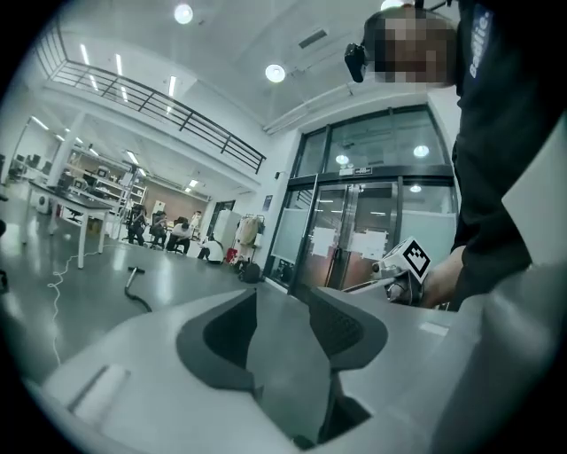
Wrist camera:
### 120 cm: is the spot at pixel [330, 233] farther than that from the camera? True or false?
True.

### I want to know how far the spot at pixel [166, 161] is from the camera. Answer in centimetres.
I'd estimate 321.2 cm.

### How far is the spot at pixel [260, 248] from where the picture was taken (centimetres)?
About 331.2 cm.

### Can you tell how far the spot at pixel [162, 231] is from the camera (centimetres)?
Depth: 343.4 cm.

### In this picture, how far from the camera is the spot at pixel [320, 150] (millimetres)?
Roughly 3432 mm.

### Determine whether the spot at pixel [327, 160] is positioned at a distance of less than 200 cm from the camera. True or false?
False.

